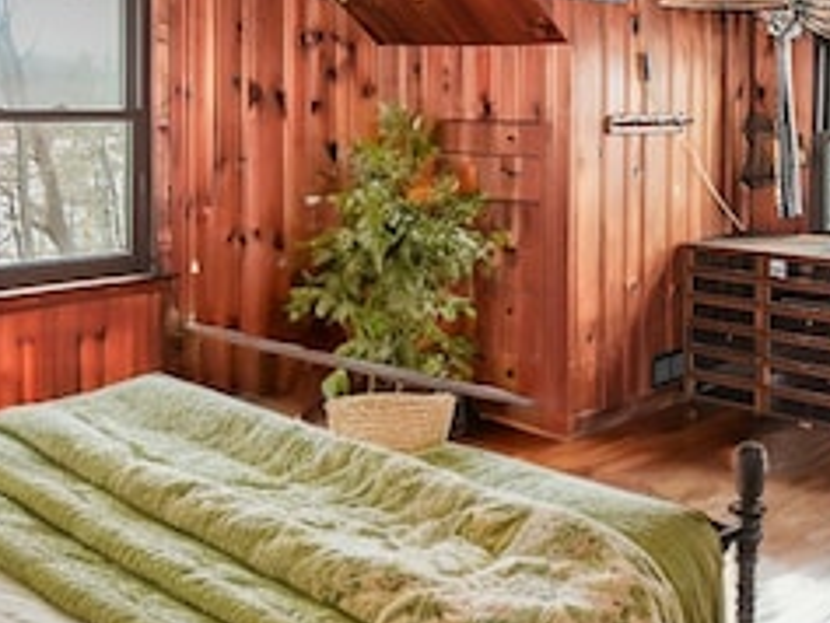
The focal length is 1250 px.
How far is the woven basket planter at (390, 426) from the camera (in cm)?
343.2
